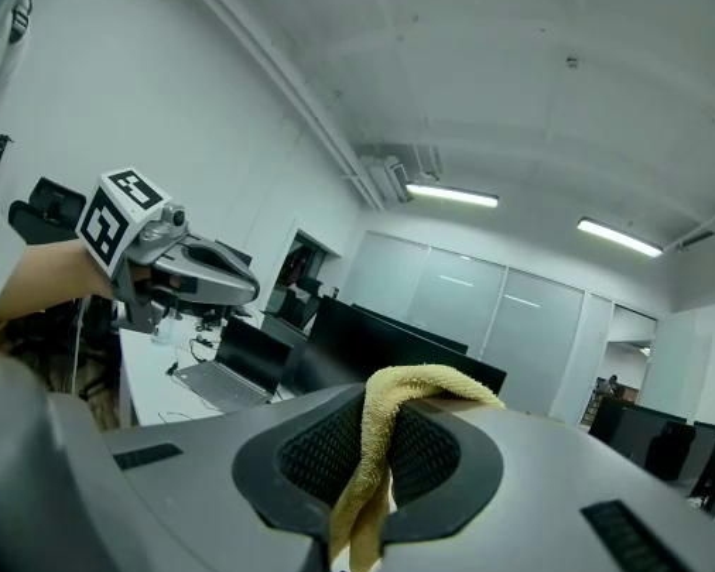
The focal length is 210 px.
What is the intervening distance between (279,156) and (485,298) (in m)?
3.215

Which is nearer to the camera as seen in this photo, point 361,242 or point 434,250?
point 434,250

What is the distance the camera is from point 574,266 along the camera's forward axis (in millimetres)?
2100

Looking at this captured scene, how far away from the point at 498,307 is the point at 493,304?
0.231 feet

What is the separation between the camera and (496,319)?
2.524 m

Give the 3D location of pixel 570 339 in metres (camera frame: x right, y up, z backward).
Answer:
(2.786, -0.765, -1.997)

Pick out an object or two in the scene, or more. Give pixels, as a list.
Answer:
- yellow cloth (383, 438)

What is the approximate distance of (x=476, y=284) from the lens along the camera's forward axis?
273.6 centimetres

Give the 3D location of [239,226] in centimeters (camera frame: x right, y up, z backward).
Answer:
(-128.7, 62.5, -214.4)

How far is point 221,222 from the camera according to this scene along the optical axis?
1.964 metres

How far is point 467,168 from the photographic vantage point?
277.9 centimetres

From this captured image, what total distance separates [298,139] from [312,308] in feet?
6.707

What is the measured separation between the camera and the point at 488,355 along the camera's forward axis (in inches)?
97.93

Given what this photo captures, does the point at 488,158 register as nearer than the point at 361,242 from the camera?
Yes

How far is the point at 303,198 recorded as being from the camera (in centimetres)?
269.4

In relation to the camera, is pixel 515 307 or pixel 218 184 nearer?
pixel 218 184

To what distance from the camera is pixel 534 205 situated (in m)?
2.462

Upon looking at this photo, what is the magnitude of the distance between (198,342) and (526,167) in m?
3.793
